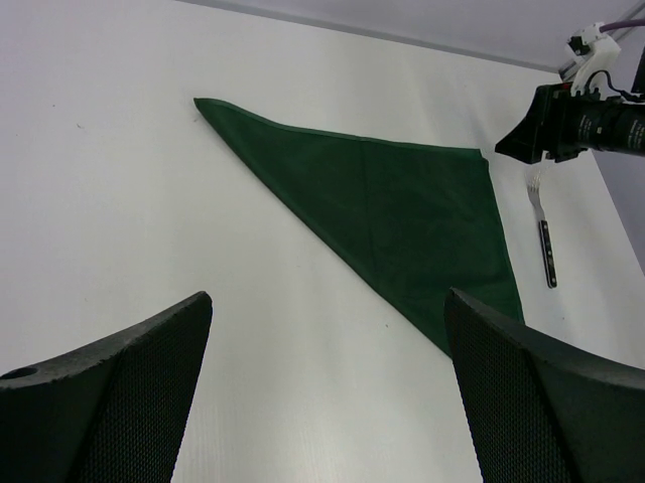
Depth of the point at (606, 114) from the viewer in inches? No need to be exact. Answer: 18 inches
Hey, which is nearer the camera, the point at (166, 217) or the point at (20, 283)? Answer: The point at (20, 283)
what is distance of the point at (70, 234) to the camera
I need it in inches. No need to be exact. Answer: 16 inches
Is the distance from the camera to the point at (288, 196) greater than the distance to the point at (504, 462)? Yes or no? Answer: Yes
